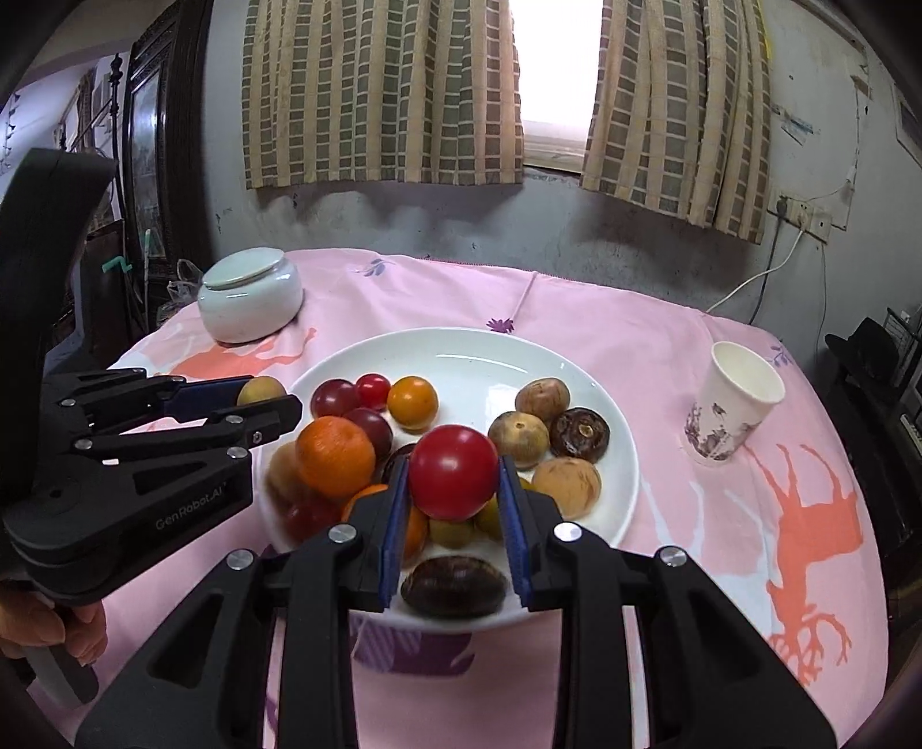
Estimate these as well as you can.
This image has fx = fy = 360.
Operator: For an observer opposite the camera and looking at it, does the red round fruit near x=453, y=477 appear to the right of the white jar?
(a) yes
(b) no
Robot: (b)
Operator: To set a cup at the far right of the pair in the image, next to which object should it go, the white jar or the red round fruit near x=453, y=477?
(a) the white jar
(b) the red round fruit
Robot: (b)
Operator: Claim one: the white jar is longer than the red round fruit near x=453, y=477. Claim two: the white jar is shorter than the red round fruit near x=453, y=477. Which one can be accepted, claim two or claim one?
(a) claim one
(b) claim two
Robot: (a)
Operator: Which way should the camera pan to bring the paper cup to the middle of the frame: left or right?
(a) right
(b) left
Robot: (a)
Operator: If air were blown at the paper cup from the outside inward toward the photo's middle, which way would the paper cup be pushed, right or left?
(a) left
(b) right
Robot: (a)
